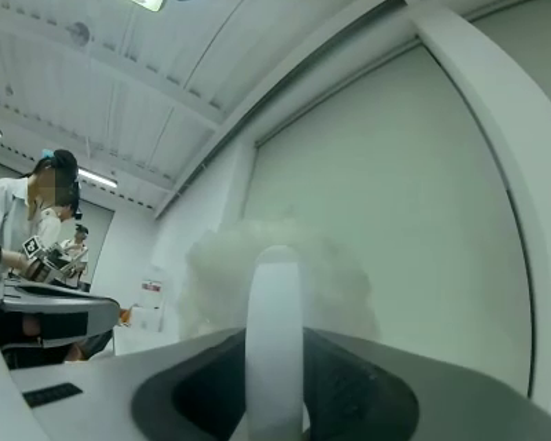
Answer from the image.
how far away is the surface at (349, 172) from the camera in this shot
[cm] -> 104
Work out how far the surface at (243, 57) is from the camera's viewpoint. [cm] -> 153
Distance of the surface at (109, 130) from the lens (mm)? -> 2438
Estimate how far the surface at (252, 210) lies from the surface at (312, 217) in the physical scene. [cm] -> 65
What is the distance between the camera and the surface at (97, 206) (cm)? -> 415
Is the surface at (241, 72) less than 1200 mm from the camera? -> No
